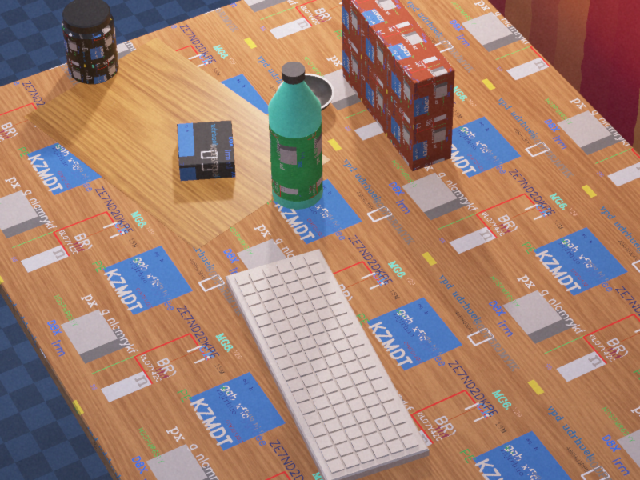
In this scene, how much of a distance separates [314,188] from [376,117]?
0.607ft

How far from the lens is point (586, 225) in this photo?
2601 millimetres

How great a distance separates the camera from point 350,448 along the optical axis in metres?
2.326

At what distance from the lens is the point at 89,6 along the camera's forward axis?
9.071 feet

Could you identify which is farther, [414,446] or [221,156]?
[221,156]

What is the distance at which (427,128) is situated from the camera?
8.637 ft

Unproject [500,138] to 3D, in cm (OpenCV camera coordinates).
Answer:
(24.9, -14.0, 272.1)

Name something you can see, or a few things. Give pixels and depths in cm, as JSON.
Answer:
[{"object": "box", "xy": [399, 78], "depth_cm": 260.9}, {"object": "bottle", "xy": [295, 141], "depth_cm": 254.1}]

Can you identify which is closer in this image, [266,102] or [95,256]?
[95,256]

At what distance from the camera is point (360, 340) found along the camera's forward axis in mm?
2445

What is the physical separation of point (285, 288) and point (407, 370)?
0.650 ft

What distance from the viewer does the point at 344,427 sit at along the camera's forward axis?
234.9cm

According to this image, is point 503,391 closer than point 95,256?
Yes

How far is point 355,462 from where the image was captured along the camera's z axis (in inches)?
91.04

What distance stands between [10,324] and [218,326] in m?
1.081

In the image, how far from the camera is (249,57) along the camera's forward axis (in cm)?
285.1

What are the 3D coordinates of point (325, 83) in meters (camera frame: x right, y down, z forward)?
(0.007, -0.221, 2.780)

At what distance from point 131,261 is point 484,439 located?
53.6cm
